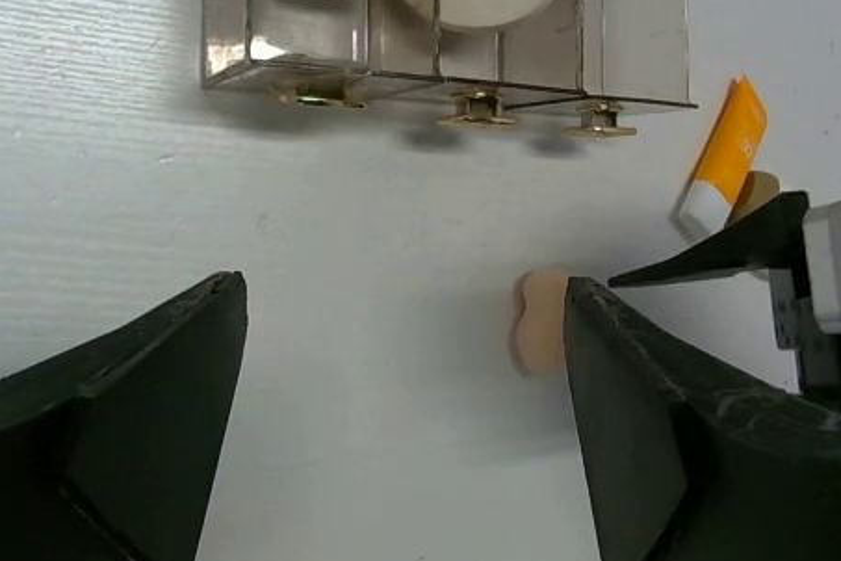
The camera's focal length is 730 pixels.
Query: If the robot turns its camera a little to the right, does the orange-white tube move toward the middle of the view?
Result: yes
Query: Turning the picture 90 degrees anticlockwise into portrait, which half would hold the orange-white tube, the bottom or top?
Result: top
